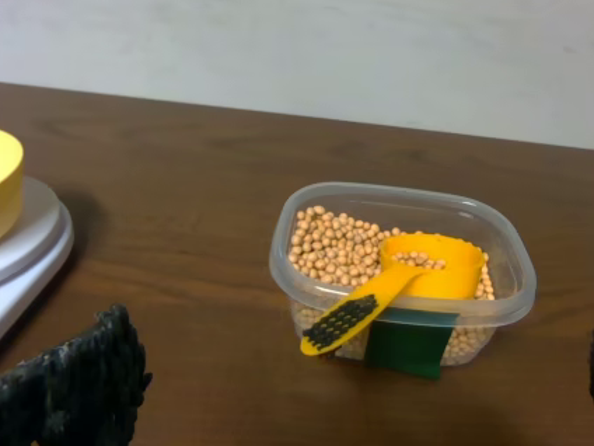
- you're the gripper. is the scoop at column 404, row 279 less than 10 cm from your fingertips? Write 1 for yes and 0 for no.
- 0
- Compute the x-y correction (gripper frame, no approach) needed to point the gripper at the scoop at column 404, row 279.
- 2.5 cm right / 7.4 cm down
